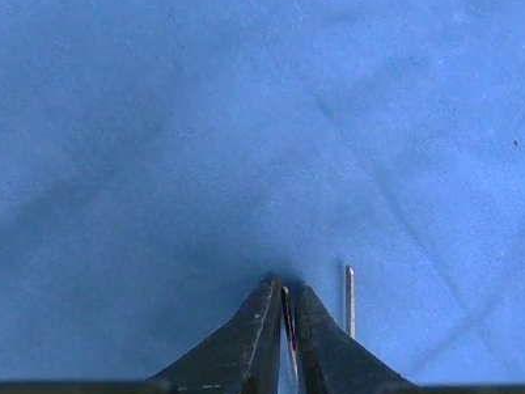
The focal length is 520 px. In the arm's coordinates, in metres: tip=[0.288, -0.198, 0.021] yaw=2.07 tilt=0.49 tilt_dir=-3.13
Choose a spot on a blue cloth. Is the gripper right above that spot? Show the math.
Blue cloth: at (149, 109)
Going straight down, the gripper lands at: (286, 292)
Offset right in the picture ≈ -0.033 m
Offset up in the picture ≈ 0.054 m
Picture right, in the arm's axes = (cos(yaw), sin(yaw)) = (cos(2.07), sin(2.07)) = (-0.479, 0.878)
Picture up, in the arm's axes = (-sin(yaw), cos(yaw)) = (-0.878, -0.479)
Move = offset right × picture right + offset up × picture up = -0.033 × (-0.479, 0.878) + 0.054 × (-0.878, -0.479) = (-0.032, -0.055) m
Goal = tip + move = (0.288, -0.198) + (-0.032, -0.055) = (0.256, -0.253) m
Length of the move = √((-0.032)² + (-0.055)²) = 0.064 m
Lined up (within 0.02 m)? 0.064 ≥ 0.02, so no
